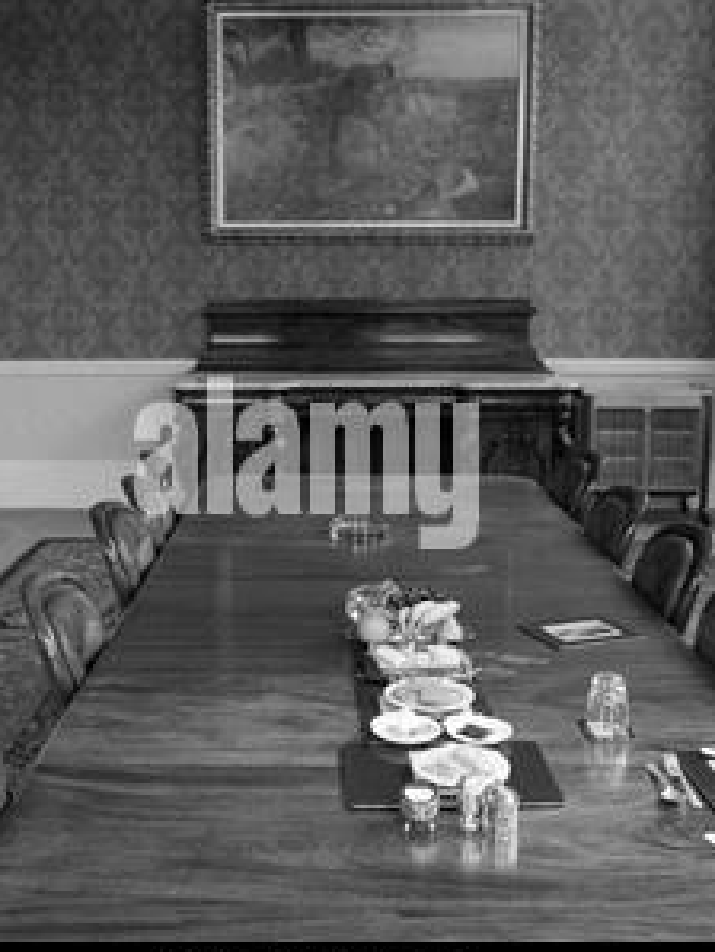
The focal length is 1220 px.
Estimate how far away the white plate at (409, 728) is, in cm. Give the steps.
Opposite edges: (371, 719), (439, 738)
Actual size ≈ 12.5 cm
Size in the image = √((439 − 371)² + (738 − 719)²) = 71 px
Depth = focal length × actual size ÷ size in the image = 1220 × 12.5 ÷ 71 = 214.8 cm
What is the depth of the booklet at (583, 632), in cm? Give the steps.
Opposite edges: (522, 627), (631, 635)
Actual size ≈ 24.8 cm
Size in the image = √((631 − 522)² + (635 − 627)²) = 109 px
Depth = focal length × actual size ÷ size in the image = 1220 × 24.8 ÷ 109 = 277.6 cm
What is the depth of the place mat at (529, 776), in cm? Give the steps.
Opposite edges: (338, 775), (554, 775)
Actual size ≈ 34.9 cm
Size in the image = 554 − 338 = 216 px
Depth = focal length × actual size ÷ size in the image = 1220 × 34.9 ÷ 216 = 197.1 cm
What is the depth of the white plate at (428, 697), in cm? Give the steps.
Opposite edges: (383, 690), (474, 702)
Actual size ≈ 17.5 cm
Size in the image = √((474 − 383)² + (702 − 690)²) = 92 px
Depth = focal length × actual size ÷ size in the image = 1220 × 17.5 ÷ 92 = 232.1 cm
